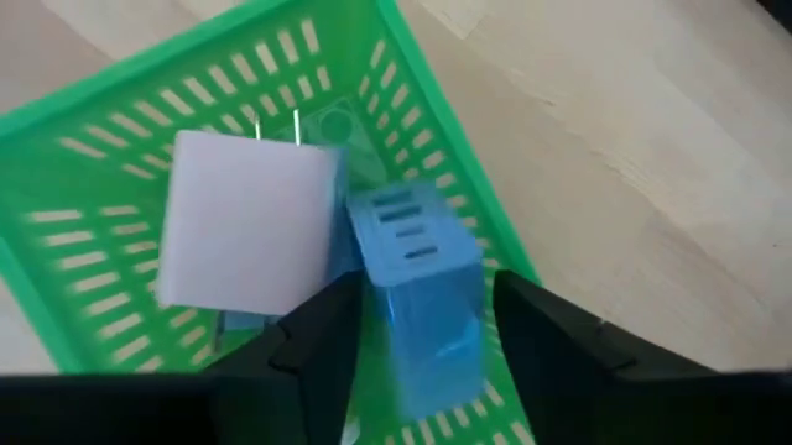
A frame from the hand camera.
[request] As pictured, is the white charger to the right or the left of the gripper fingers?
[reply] left
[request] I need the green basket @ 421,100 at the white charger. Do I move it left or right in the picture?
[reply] left
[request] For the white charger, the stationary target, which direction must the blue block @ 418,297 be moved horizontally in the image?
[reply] left
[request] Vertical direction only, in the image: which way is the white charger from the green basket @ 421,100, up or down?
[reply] down
